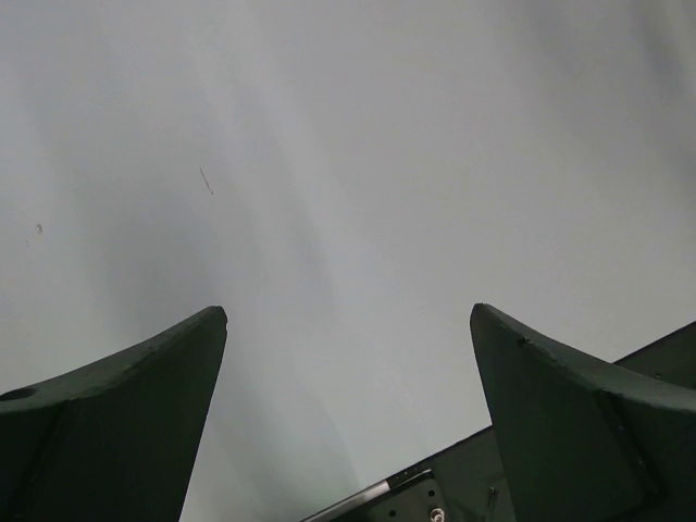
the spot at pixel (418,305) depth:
393 millimeters
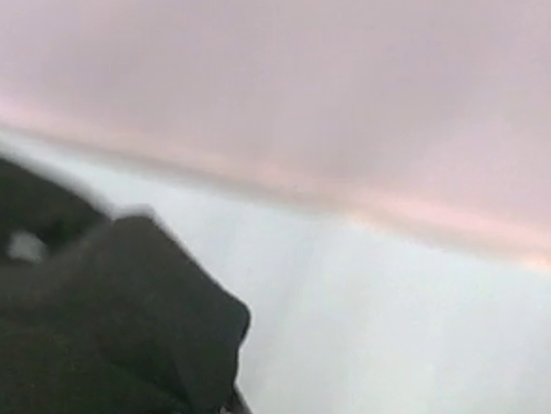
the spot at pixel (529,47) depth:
535 millimeters
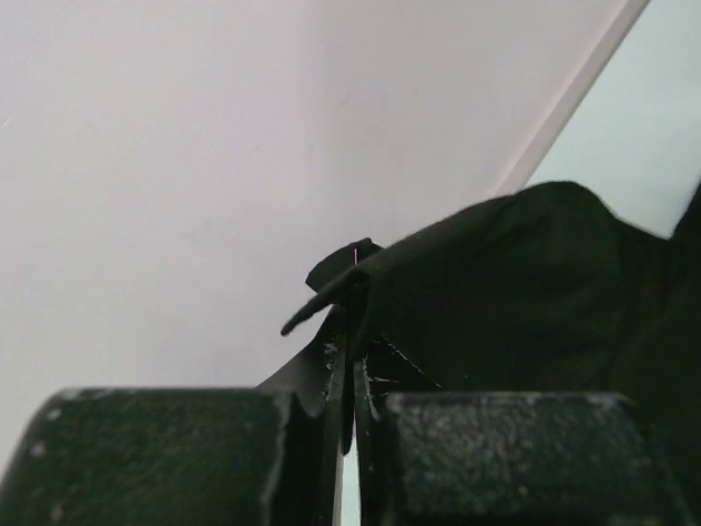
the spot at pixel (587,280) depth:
340 millimeters
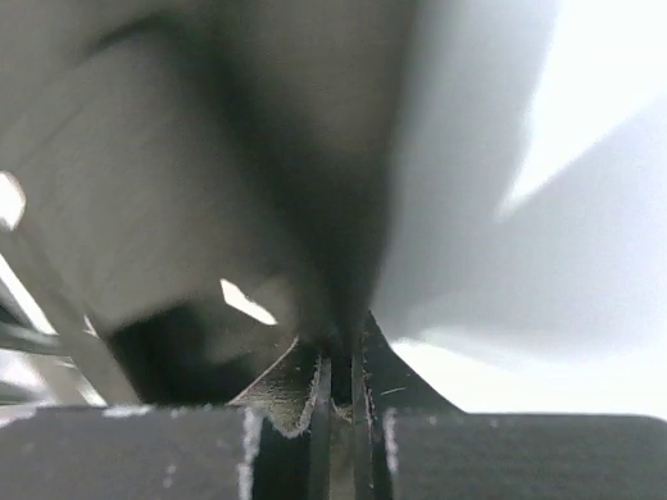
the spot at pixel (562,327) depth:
126 millimeters
